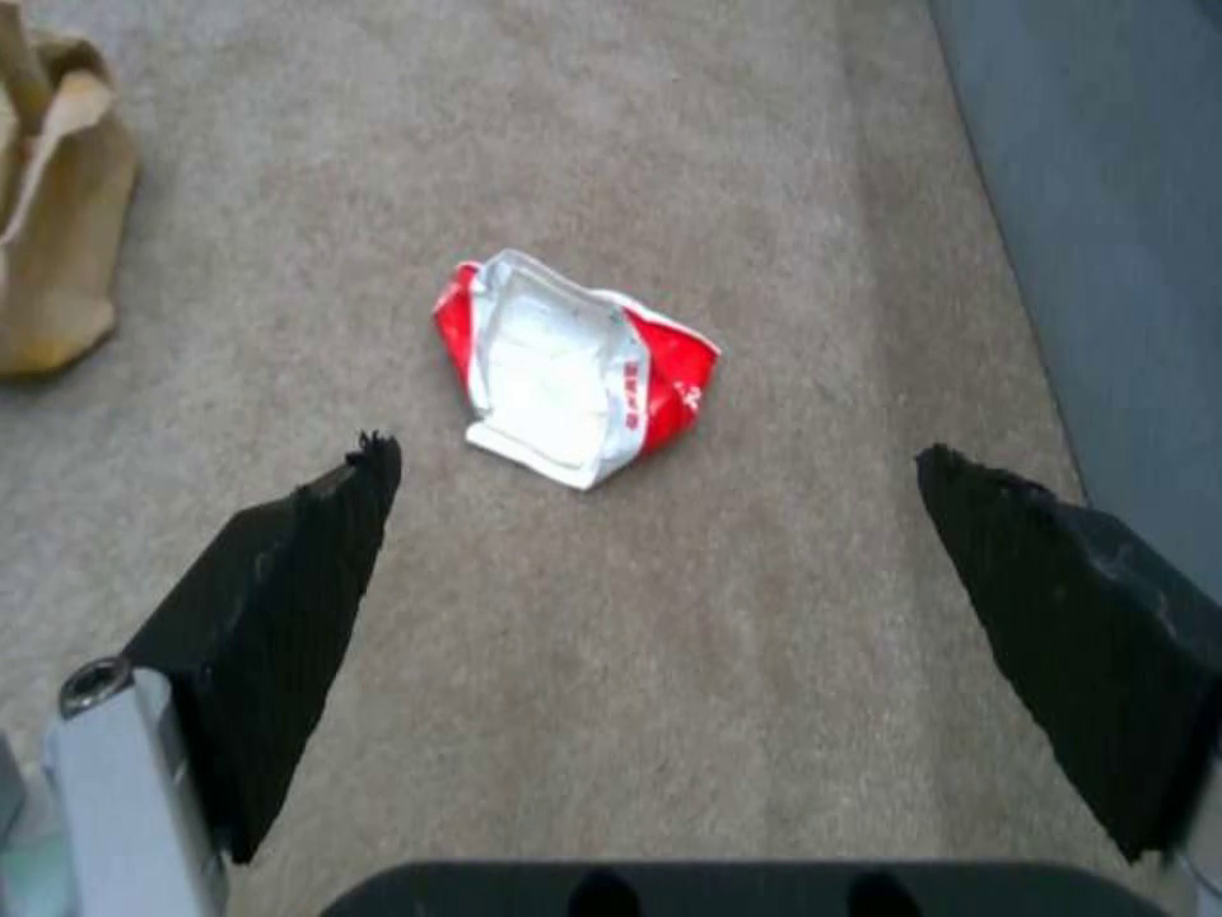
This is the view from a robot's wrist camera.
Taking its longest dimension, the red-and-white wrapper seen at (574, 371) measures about 0.140 meters.
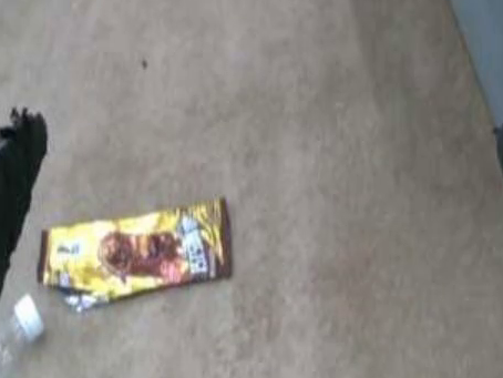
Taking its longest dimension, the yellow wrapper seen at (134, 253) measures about 0.210 meters.
